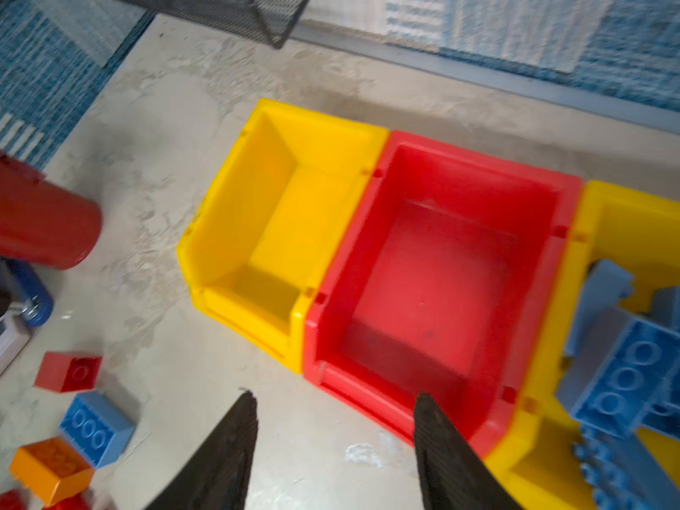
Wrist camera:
* **the surface at (660, 88) z-depth:** 0.25 m
* **empty red bin (x, y):** (440, 273)
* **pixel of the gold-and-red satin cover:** no gold-and-red satin cover in this image
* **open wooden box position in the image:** no open wooden box in this image
* **more distant: the surface at (411, 234) or the surface at (146, 245):** the surface at (146, 245)
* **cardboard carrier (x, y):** not in the image
